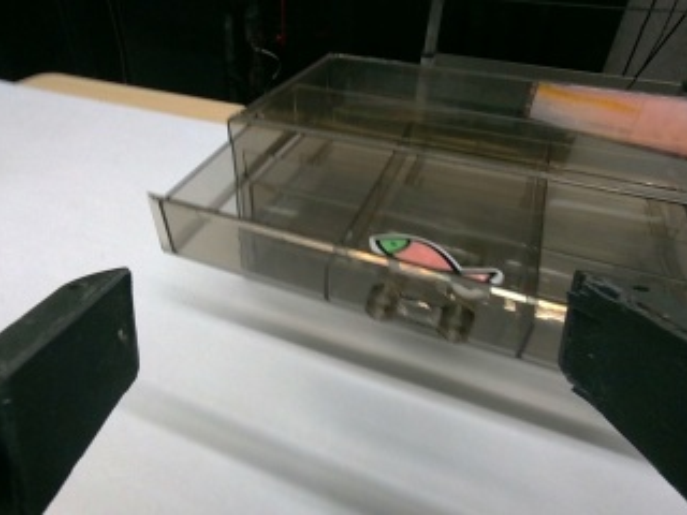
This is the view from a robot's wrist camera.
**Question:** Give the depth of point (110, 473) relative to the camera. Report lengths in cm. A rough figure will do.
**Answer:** 19 centimeters

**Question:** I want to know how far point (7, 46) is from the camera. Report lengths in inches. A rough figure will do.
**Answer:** 52 inches

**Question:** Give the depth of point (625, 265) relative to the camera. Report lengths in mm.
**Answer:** 209 millimeters

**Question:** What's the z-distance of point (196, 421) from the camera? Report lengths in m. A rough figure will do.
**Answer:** 0.21 meters

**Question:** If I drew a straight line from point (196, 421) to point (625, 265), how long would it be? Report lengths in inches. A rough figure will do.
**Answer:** 8 inches

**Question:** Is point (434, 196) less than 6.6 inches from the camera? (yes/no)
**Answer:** no

